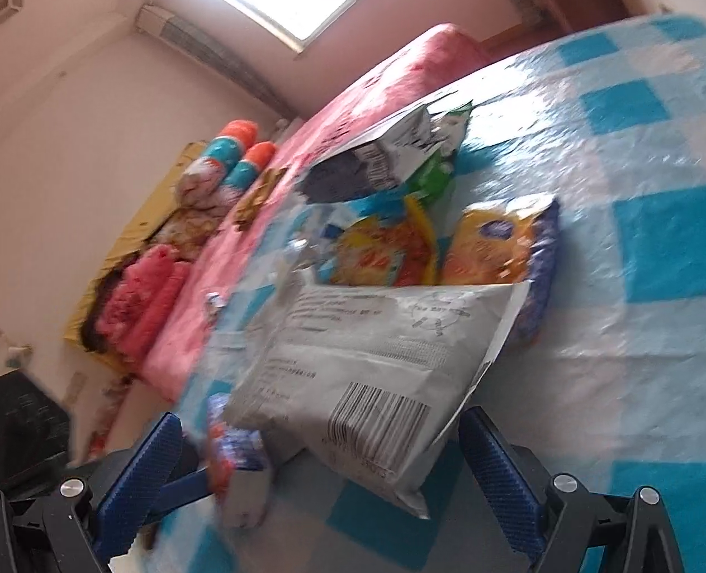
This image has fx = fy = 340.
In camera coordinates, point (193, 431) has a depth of 30 centimetres.
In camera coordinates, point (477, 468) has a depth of 9 centimetres.
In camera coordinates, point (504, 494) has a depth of 7 centimetres.
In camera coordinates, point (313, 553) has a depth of 13 centimetres.
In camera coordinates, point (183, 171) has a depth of 242 centimetres.
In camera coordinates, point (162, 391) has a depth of 130 centimetres.
